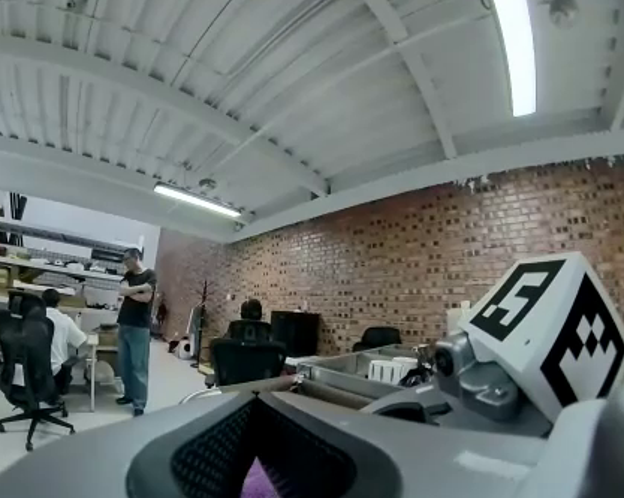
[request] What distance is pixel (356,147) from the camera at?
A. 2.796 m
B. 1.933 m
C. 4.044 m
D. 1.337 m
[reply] A.
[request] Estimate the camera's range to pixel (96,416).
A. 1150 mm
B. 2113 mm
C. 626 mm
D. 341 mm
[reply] A.
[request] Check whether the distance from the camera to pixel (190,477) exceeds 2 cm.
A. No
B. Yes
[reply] B.
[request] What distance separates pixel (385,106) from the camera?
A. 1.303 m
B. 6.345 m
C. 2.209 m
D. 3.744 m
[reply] C.
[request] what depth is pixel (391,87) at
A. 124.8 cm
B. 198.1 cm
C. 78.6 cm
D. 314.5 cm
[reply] B.
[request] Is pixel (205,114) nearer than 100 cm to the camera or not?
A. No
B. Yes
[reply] A.
